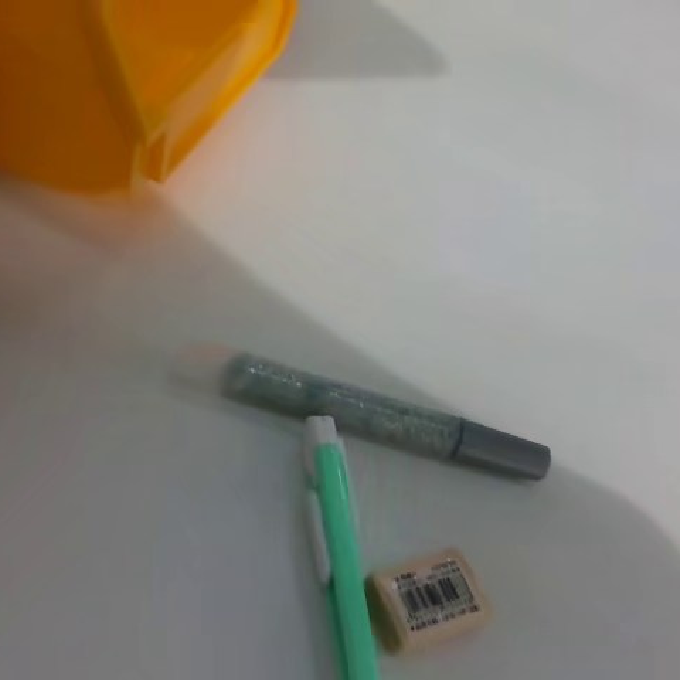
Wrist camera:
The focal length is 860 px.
### In terms of the image's left and right, which way does the grey glitter glue stick at (250, 378) go to reach the tan eraser at (429, 601)? Return JSON.
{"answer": "right"}

### Where is the tan eraser at (429, 601) vertically in the frame compared to the grey glitter glue stick at (250, 378), up or down? Return JSON.
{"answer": "down"}

### right or left: where does the yellow bin at (82, 95) have to go to get to the grey glitter glue stick at (250, 378)? Return JSON.
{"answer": "right"}

### In the image, does the yellow bin at (82, 95) appear up or down from the grey glitter glue stick at (250, 378)? Return JSON.
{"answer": "up"}

### From what you can see, is the tan eraser at (429, 601) narrow enough to fit between fingers opened to 0.01 metres? Return JSON.
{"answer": false}

### Is the grey glitter glue stick at (250, 378) skinnier than 0.032 metres? Return JSON.
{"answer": true}

